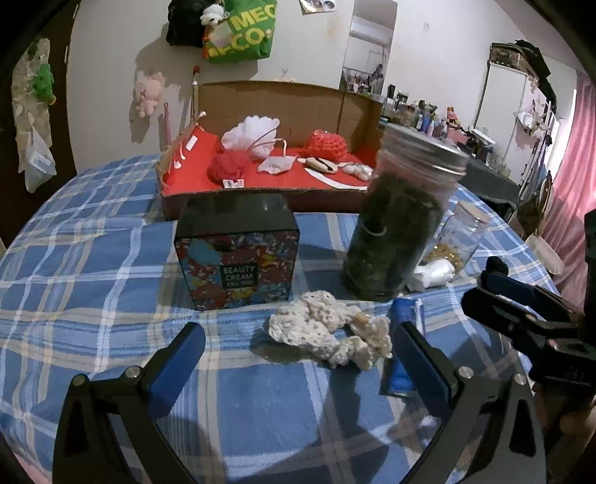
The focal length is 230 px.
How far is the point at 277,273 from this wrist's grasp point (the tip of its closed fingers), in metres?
0.031

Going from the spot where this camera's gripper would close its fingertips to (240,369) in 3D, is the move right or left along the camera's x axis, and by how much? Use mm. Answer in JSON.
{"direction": "left", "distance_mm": 35}

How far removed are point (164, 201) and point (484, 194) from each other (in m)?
1.466

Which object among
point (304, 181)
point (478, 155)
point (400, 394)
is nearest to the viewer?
point (400, 394)

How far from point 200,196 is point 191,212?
0.253 ft

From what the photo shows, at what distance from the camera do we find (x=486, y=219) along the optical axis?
0.529 ft

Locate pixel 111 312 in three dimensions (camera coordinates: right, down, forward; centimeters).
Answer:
(-14.1, 4.1, 12.6)

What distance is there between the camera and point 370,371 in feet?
0.430

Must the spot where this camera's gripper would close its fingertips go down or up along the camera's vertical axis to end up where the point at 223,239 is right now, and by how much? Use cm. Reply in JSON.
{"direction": "up", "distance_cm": 4.4}

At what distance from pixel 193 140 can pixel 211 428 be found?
14.75 inches

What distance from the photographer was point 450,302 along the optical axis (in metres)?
0.181

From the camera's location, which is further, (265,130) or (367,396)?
(265,130)

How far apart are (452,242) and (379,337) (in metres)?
0.130

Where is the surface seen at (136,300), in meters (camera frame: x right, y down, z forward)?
(-0.123, 0.032, 0.140)

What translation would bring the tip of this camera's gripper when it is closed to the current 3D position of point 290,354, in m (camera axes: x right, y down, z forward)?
(-0.005, 0.025, 0.004)

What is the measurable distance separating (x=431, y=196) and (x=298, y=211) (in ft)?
0.467

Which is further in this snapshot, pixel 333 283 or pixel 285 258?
pixel 333 283

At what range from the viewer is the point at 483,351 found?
14.2cm

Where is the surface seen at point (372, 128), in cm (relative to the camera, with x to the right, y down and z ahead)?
(15.7, -27.6, 41.1)

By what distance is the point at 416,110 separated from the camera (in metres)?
1.100

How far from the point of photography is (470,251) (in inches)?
6.98

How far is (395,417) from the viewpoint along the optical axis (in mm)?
107

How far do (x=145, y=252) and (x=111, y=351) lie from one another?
0.319ft

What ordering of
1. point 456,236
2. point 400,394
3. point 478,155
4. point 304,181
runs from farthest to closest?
1. point 478,155
2. point 304,181
3. point 456,236
4. point 400,394

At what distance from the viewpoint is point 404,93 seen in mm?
918

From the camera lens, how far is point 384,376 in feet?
0.421

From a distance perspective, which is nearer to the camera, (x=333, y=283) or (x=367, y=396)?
(x=367, y=396)
